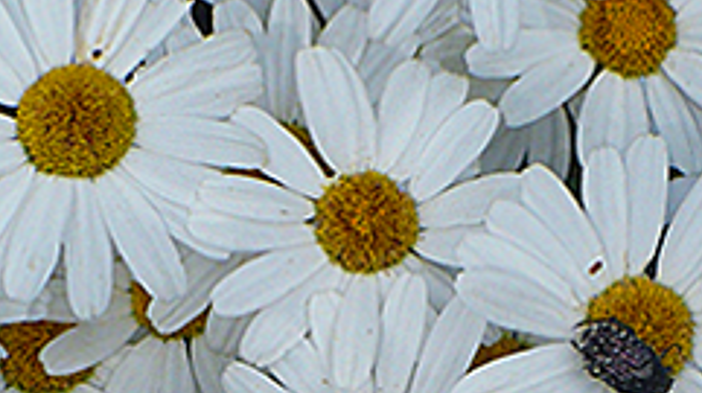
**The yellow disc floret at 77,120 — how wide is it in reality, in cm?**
1.1 centimetres.

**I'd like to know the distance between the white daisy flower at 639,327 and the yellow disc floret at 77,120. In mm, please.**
56 millimetres.

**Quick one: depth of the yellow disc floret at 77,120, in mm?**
266 millimetres.

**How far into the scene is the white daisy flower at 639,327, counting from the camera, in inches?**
10.3 inches.

